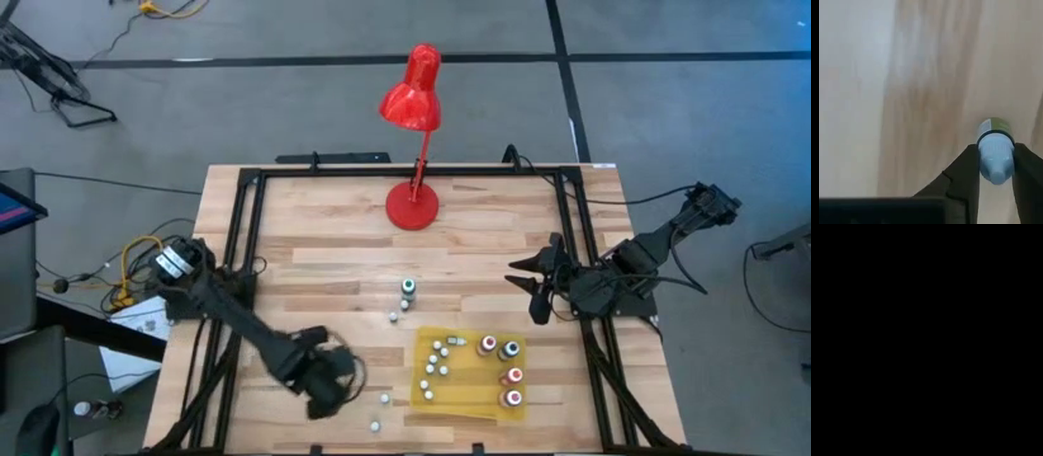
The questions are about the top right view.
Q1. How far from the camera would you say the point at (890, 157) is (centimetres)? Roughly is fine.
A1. 15

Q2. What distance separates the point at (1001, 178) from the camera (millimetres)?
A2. 87

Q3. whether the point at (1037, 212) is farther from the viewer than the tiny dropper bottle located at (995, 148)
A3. No.

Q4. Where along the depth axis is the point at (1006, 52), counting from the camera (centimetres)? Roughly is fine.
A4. 12

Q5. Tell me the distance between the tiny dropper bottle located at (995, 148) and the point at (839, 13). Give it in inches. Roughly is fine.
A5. 4

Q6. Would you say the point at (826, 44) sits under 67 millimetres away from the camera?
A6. No.

